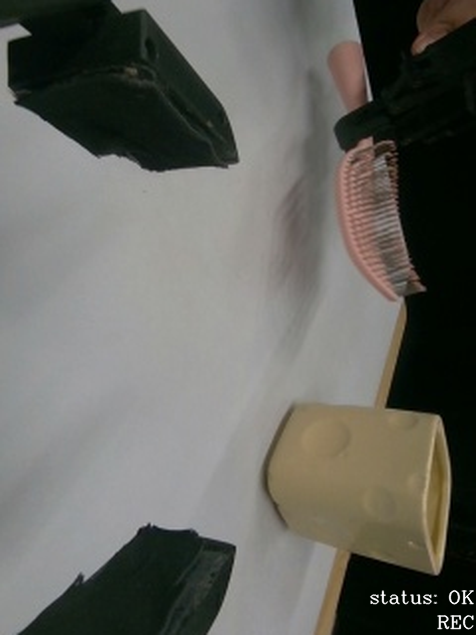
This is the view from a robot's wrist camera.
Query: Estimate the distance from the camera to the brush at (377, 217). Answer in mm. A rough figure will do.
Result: The picture puts the brush at (377, 217) at a depth of 311 mm.
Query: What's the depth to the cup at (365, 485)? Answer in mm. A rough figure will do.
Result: Along the camera's viewing axis, the cup at (365, 485) is 267 mm out.
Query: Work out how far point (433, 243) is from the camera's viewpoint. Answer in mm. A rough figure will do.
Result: The z-distance from the camera to point (433, 243) is 1434 mm.
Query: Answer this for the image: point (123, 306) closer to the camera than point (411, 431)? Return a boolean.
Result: true
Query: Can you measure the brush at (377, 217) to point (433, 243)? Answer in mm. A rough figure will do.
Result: Point (433, 243) lies at a distance from the brush at (377, 217) of about 1266 mm.
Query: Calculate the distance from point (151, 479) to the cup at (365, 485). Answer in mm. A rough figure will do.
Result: Between point (151, 479) and the cup at (365, 485), the distance is 132 mm.
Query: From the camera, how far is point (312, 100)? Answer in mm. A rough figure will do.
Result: Point (312, 100) has a depth from the camera of 399 mm.
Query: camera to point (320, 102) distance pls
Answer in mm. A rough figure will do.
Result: The distance between the lens and point (320, 102) is 414 mm.
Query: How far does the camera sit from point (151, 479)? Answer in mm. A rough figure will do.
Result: The camera sees point (151, 479) at a depth of 222 mm.
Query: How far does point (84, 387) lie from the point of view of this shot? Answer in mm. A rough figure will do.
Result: In this image, the depth of point (84, 387) is roughly 189 mm.
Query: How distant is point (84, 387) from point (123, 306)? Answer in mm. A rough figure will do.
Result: distance from point (123, 306) to point (84, 387) is roughly 43 mm
